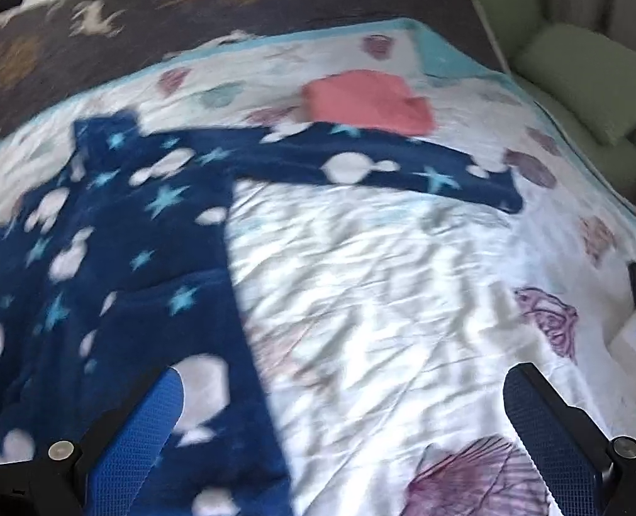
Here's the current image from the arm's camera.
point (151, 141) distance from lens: 583 mm
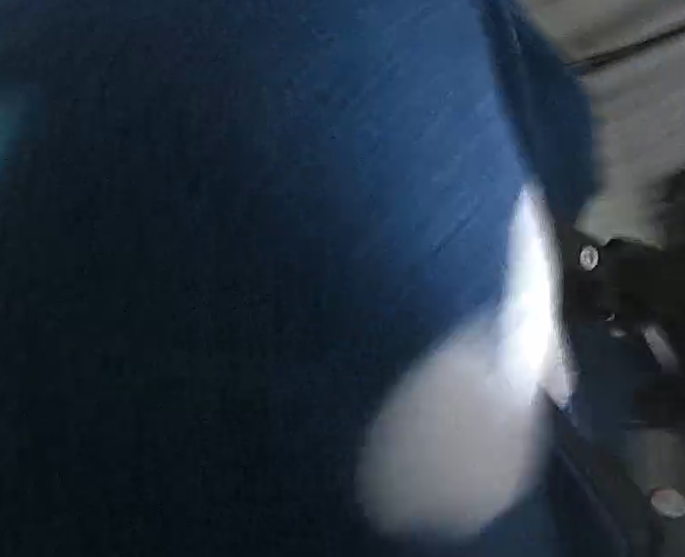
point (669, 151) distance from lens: 864 mm
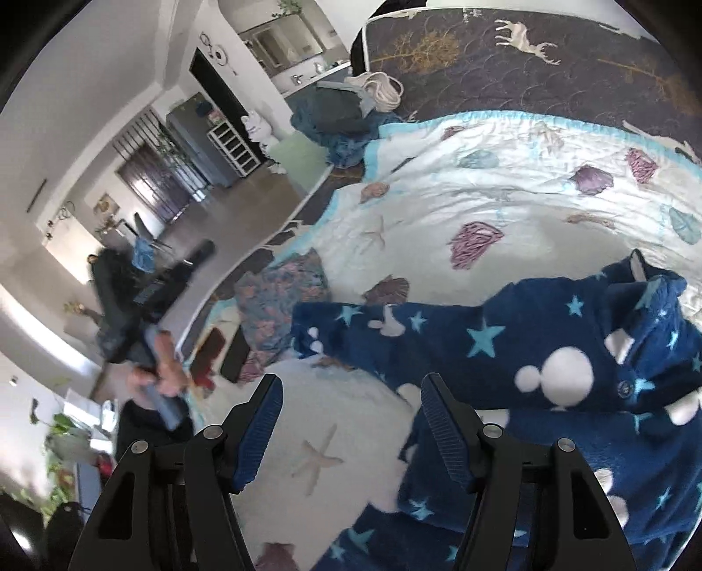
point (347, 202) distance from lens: 737 mm
